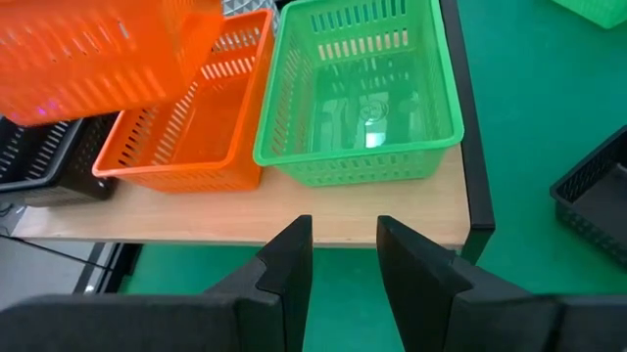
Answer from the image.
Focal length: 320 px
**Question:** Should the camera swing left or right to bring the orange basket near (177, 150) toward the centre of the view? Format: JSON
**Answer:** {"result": "left"}

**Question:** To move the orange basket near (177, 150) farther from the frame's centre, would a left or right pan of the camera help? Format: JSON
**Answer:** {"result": "right"}

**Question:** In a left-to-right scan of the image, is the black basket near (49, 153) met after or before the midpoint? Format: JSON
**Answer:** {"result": "before"}

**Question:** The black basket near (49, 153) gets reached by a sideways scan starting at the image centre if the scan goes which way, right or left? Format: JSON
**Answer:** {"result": "left"}

